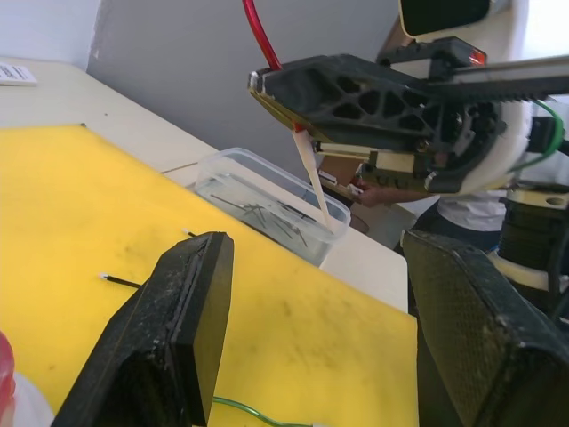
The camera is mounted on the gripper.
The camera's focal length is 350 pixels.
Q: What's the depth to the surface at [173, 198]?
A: around 412 millimeters
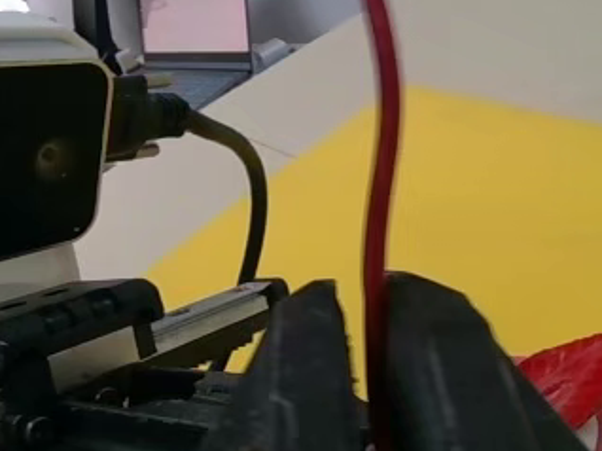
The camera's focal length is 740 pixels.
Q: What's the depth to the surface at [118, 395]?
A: around 142 millimeters
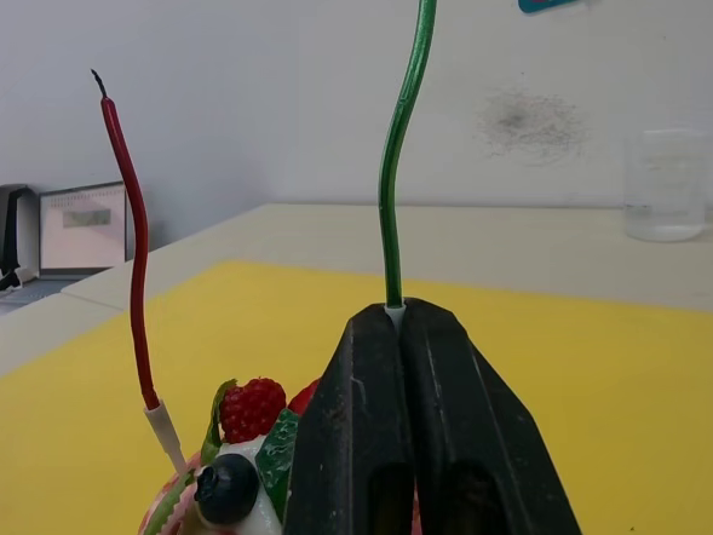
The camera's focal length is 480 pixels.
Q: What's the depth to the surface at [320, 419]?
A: around 65 millimeters
